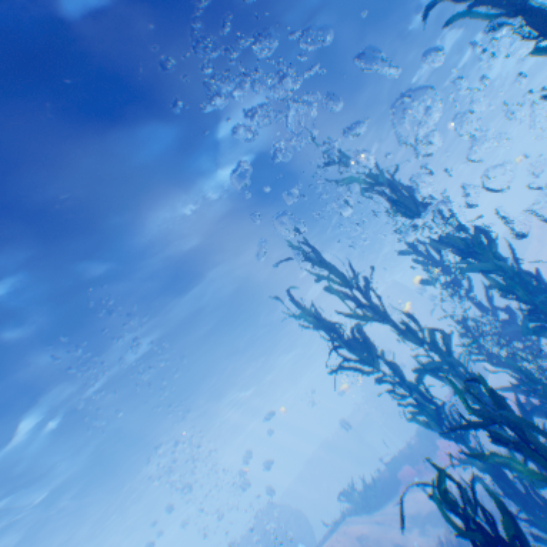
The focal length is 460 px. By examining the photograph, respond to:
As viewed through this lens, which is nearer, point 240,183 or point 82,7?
point 82,7

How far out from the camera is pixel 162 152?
1082 centimetres

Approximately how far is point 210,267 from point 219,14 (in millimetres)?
9778

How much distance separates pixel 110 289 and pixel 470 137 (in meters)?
29.3

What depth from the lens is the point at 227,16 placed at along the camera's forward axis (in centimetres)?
910

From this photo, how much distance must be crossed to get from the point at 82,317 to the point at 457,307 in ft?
98.5

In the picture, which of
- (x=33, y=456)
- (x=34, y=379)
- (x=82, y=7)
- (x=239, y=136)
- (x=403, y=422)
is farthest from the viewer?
(x=403, y=422)

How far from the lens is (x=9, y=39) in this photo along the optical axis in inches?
265

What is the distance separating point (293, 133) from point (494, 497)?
12.1m

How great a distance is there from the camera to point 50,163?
351 inches

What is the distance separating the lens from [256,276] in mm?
21257

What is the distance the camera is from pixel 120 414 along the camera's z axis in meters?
21.5

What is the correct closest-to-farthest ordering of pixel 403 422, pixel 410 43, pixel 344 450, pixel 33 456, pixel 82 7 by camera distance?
pixel 82 7, pixel 410 43, pixel 33 456, pixel 403 422, pixel 344 450

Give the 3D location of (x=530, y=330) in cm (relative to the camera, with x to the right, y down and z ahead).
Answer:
(396, 84, 694)

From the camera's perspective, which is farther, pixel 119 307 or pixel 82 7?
pixel 119 307

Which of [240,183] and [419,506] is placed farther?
[419,506]

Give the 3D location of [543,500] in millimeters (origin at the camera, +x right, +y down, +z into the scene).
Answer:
(4014, 3302, 6988)

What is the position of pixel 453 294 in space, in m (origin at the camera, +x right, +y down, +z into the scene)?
(4.09, 0.43, 10.25)

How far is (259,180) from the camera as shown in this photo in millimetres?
15051

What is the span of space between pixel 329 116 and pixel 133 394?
14384 millimetres

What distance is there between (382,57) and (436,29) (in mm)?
3331

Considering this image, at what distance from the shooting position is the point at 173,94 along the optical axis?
382 inches

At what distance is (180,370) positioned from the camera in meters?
23.1
